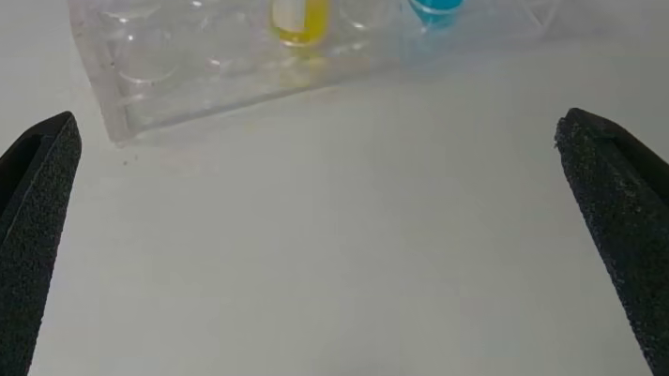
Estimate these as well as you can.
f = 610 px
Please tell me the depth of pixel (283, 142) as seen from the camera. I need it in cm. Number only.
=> 29.8
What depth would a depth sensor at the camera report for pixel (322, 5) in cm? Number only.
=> 27.0
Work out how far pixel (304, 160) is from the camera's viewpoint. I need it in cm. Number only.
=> 29.5
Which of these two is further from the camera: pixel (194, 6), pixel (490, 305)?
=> pixel (194, 6)
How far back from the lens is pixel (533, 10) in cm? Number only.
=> 35.3
